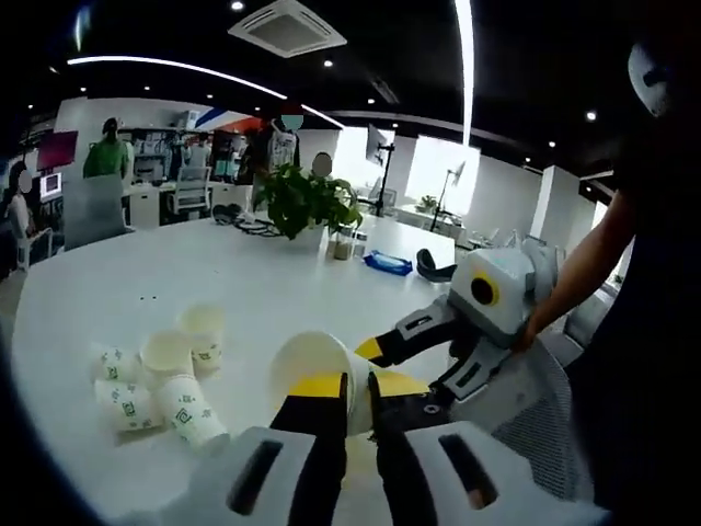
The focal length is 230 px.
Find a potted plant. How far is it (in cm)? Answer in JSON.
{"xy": [302, 202], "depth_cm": 70.7}
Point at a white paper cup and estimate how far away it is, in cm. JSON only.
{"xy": [200, 322], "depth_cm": 26.3}
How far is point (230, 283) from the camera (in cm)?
52.5
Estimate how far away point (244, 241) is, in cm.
81.5
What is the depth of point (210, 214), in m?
2.64
